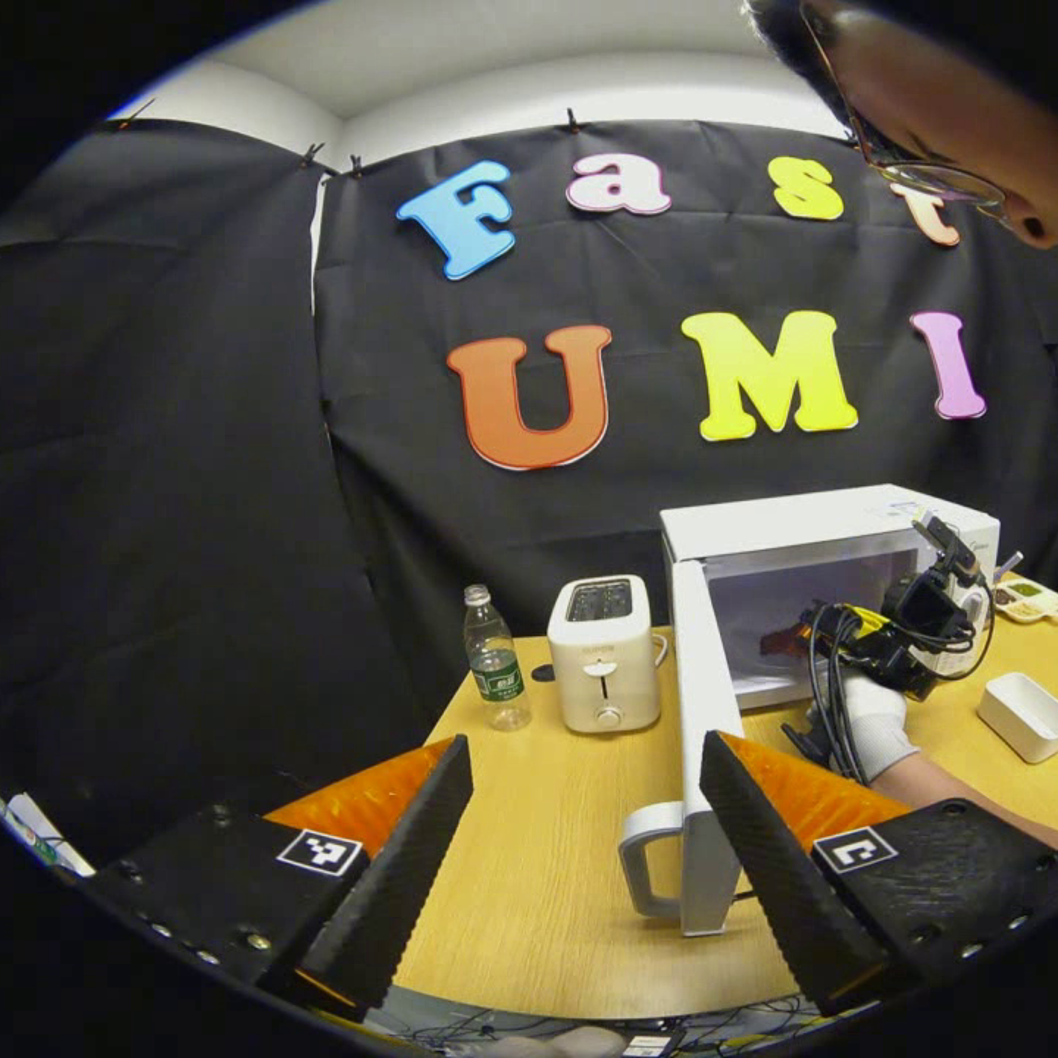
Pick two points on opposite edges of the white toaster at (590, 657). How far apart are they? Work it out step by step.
Real size ≈ 11.3 cm
Edge pixels: (553, 664), (653, 646)
Size in the image = sqrt((653 - 553)^2 + (664 - 646)^2) = 102 px
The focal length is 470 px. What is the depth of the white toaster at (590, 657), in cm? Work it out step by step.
Depth = focal length * real size / size in the image = 470 * 11.3 / 102 = 52.1 cm
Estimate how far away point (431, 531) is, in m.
0.839
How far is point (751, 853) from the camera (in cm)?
8.8
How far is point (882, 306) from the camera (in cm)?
77.7
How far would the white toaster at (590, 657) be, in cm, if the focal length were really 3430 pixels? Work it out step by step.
Depth = focal length * real size / size in the image = 3430 * 11.3 / 102 = 380.0 cm
